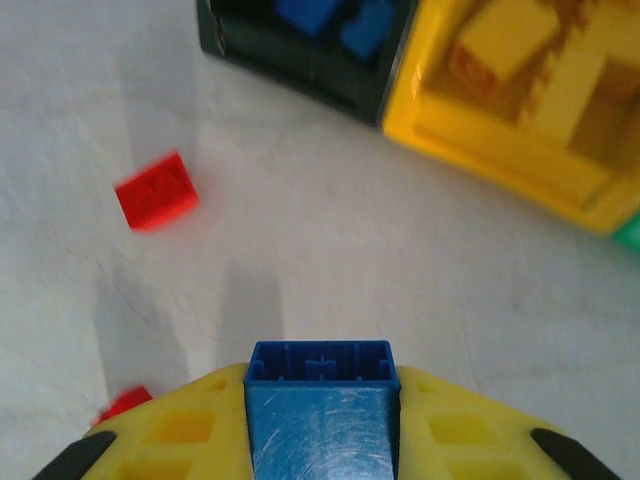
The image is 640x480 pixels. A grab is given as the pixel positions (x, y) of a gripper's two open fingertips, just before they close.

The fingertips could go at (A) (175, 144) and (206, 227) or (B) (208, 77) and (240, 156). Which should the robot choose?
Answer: A

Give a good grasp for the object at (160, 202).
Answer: [[159, 141], [190, 248]]

